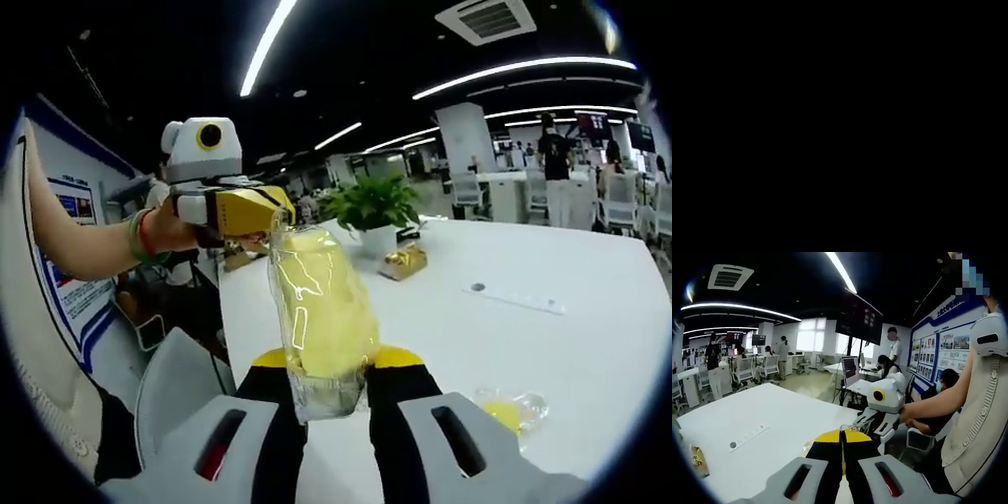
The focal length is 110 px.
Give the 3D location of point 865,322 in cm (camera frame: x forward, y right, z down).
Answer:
(83.1, 20.0, -46.7)

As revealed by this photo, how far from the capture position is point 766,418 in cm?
51.1

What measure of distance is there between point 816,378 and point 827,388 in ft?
3.436

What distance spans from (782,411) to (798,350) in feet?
17.779

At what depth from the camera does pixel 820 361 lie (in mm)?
5070

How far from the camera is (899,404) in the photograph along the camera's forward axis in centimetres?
19.9

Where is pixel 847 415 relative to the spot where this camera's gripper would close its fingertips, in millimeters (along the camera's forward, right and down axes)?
(570, 38, 193)

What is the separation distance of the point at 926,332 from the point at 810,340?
491.5 centimetres

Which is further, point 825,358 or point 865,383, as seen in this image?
point 825,358

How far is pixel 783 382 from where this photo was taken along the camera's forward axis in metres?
3.250

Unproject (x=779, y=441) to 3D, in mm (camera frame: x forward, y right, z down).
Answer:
(387, -286, 288)

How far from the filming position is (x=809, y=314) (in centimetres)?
475.6

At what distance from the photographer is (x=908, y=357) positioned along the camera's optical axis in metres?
3.807

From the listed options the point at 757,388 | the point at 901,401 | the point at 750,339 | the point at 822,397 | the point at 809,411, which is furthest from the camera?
the point at 750,339

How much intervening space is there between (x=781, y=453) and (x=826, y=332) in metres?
5.310

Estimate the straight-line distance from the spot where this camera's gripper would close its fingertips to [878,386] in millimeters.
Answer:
122

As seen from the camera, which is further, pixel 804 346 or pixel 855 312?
pixel 804 346

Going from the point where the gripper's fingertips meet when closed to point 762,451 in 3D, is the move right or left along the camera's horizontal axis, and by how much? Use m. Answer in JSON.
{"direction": "left", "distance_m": 0.333}

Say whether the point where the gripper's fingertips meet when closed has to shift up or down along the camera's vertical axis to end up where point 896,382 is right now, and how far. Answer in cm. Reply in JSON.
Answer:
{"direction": "up", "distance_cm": 4.0}

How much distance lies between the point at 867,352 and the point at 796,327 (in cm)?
396.7

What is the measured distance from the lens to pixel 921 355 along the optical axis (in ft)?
8.445

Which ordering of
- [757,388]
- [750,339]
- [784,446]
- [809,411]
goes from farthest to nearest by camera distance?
[750,339] → [757,388] → [809,411] → [784,446]

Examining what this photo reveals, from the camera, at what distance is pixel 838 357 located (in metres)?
4.882

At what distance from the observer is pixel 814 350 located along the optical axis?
5.227 metres

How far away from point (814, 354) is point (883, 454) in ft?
17.369

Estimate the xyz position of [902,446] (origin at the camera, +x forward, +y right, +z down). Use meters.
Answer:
(0.823, 0.591, 0.668)

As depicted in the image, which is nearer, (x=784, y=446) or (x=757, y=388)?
(x=784, y=446)
